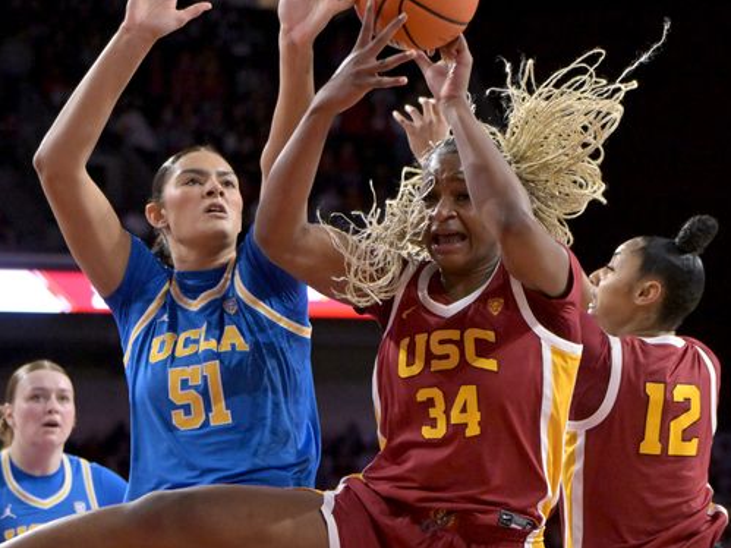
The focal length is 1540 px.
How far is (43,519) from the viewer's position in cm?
592

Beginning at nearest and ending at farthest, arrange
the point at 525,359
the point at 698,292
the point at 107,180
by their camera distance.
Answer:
1. the point at 525,359
2. the point at 698,292
3. the point at 107,180

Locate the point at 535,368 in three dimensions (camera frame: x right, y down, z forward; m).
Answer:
(0.42, 0.23, 3.82)

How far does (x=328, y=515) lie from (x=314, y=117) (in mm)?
975

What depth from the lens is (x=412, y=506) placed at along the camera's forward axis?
3.75 meters

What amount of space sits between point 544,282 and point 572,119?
0.79 meters

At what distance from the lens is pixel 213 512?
3.62 metres

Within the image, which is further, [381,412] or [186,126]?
[186,126]

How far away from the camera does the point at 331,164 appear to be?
20.6 meters

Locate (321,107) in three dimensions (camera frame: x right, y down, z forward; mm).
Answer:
(-109, -410, 3803)

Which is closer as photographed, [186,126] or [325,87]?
[325,87]

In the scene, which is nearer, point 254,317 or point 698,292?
point 254,317

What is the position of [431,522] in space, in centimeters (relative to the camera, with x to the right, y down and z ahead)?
(16, 60, 371)

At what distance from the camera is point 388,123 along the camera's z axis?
846 inches

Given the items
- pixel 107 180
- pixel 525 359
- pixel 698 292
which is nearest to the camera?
pixel 525 359

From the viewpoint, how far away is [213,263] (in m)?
4.46

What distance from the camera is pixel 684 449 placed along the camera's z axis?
5005 mm

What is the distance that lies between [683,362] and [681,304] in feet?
0.65

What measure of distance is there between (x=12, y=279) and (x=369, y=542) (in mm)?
13237

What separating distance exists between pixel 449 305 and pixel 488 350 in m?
0.18

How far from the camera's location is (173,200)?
4449 millimetres

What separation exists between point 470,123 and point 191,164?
1002mm

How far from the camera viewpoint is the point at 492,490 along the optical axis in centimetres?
373
